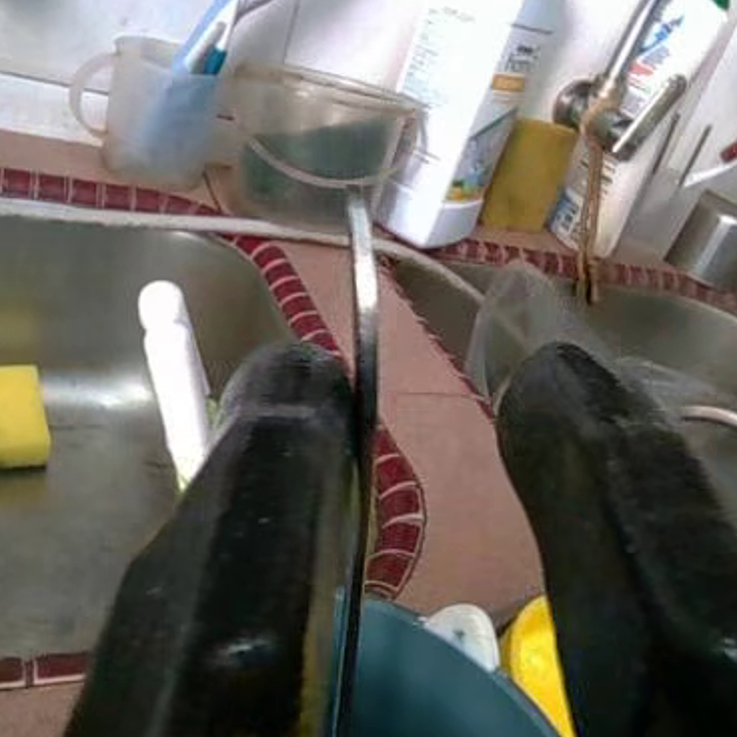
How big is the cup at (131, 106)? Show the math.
Actual span ≈ 9.8 cm
Edges: (71, 92), (213, 127)
Span in the image = √((213 − 71)² + (127 − 92)²) = 146 px
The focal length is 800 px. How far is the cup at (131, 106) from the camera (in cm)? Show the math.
Depth = focal length × actual span / span in the image = 800 × 9.8 / 146 = 53.7 cm
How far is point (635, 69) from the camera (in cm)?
63.8
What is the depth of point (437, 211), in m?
0.559
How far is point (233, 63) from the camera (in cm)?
54.6
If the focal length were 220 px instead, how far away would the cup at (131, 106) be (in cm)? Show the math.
Depth = focal length × actual span / span in the image = 220 × 9.8 / 146 = 14.8 cm
